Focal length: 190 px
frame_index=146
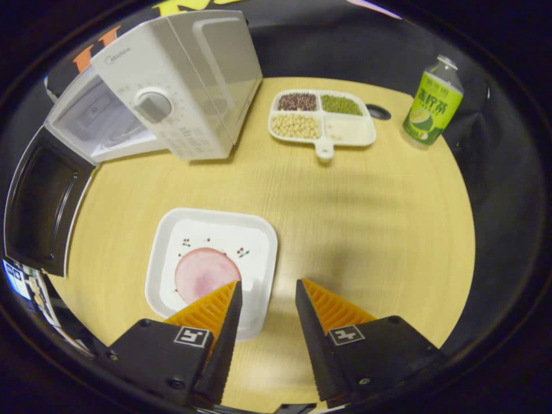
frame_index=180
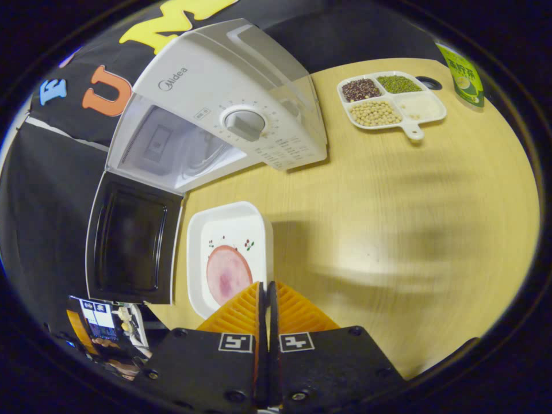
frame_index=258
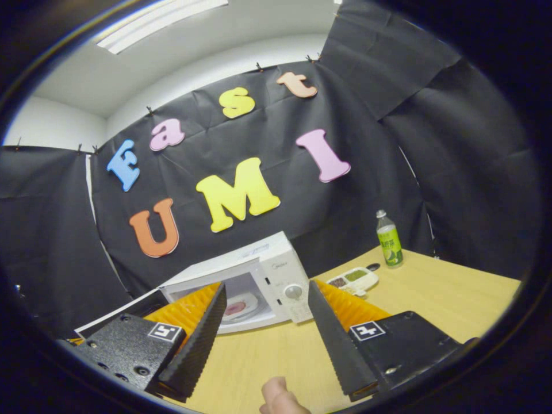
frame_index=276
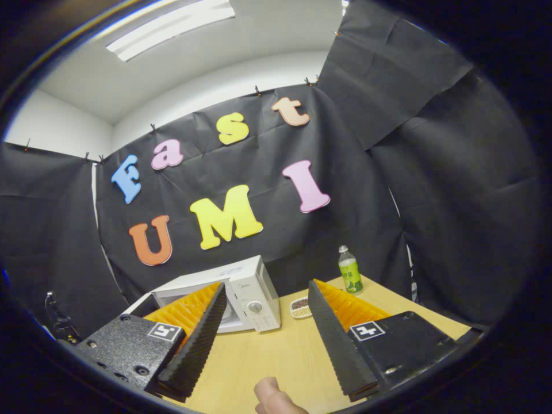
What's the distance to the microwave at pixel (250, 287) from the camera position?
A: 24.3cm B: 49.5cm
B: 49.5cm
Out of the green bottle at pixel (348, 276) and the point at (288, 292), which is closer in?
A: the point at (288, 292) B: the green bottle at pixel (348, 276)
B: the green bottle at pixel (348, 276)
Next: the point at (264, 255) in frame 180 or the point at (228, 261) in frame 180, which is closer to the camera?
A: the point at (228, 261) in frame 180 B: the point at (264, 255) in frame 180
B: the point at (264, 255) in frame 180
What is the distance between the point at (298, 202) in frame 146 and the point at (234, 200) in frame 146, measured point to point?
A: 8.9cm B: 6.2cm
A: 8.9cm
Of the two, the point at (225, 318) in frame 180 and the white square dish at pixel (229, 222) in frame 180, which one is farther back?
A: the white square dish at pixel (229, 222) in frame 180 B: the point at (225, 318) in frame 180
A: the white square dish at pixel (229, 222) in frame 180
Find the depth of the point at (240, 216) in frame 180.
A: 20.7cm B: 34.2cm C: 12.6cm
A: 20.7cm
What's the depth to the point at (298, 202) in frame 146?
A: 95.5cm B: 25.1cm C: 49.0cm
B: 25.1cm
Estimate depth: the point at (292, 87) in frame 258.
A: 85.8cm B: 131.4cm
A: 85.8cm
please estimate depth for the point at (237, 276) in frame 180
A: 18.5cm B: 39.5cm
A: 18.5cm
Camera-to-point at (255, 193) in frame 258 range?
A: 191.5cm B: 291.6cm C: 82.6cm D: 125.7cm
C: 82.6cm
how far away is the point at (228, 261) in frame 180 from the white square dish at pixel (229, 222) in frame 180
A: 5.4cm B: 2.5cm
A: 5.4cm
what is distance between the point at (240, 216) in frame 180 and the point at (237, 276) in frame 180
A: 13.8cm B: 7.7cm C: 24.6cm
B: 7.7cm
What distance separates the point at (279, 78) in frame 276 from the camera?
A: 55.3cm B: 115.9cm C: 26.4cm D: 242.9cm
B: 115.9cm
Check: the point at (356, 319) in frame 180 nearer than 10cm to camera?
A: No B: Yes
A: No
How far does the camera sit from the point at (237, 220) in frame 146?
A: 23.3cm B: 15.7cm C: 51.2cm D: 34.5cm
A: 23.3cm
